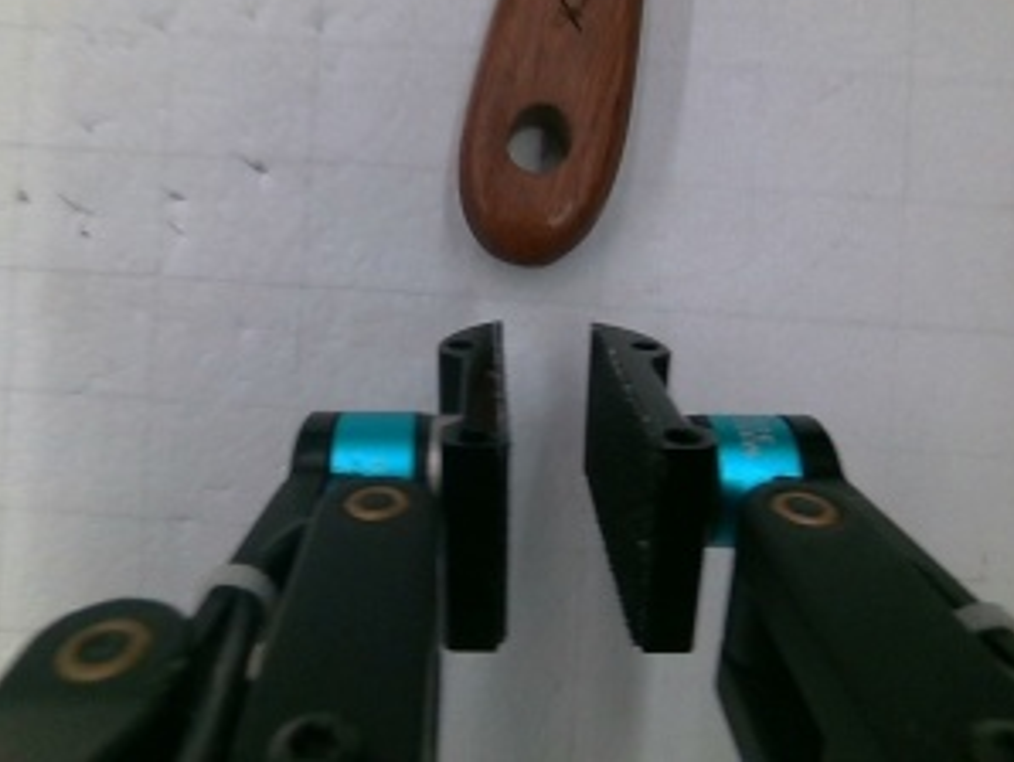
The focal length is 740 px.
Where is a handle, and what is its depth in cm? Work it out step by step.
Position in the image: (542, 137)
Opposite edges: (475, 86), (629, 114)
Span in the image = √((629 - 475)² + (114 - 86)²) = 157 px
Real span ≈ 2.4 cm
Distance = focal length × real span / span in the image = 740 × 2.4 / 157 = 11.3 cm
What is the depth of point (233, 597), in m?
0.06
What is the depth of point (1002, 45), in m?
0.12
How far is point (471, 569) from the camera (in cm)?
7.4
